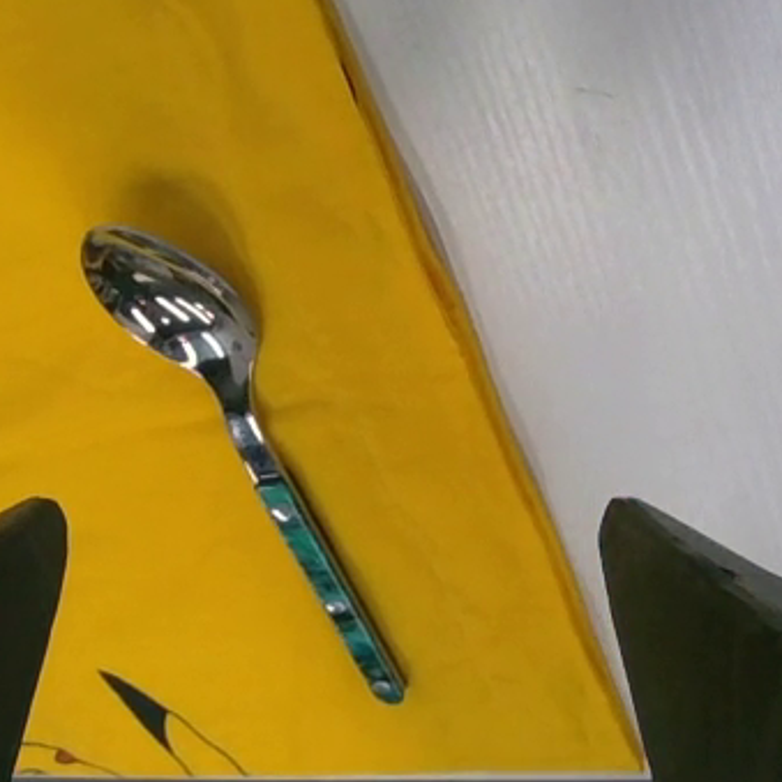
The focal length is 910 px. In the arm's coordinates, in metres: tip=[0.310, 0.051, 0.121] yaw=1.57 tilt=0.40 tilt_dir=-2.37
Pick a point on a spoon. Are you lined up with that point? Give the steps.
Spoon: pixel (176, 307)
Spot straight below the gripper: (451, 245)
Offset right in the image ≈ -0.070 m
Offset up in the image ≈ -0.019 m
Image right, in the arm's axes = (cos(yaw), sin(yaw)) = (cos(1.57), sin(1.57)) = (0.001, 1.000)
Image up, in the arm's axes = (-sin(yaw), cos(yaw)) = (-1.000, 0.001)
Move = offset right × image right + offset up × image up = -0.070 × (0.001, 1.000) + (-0.019) × (-1.000, 0.001) = (0.019, -0.070) m
Target = tip + move = (0.310, 0.051) + (0.019, -0.070) = (0.329, -0.019) m
Length of the move = √(0.019² + (-0.070)²) = 0.073 m
Lined up (within 0.02 m)? 0.073 ≥ 0.02, so no
